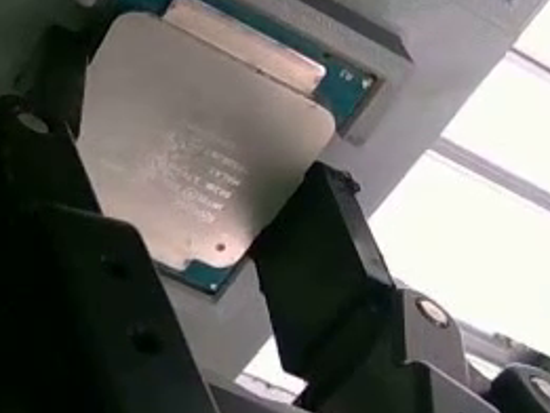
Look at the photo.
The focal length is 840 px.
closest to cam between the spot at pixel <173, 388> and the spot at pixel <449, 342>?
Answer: the spot at pixel <173, 388>
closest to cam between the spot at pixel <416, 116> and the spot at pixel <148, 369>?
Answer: the spot at pixel <148, 369>
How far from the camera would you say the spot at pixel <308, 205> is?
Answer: 14.8 centimetres
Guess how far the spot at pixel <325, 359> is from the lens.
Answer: 12.9 centimetres
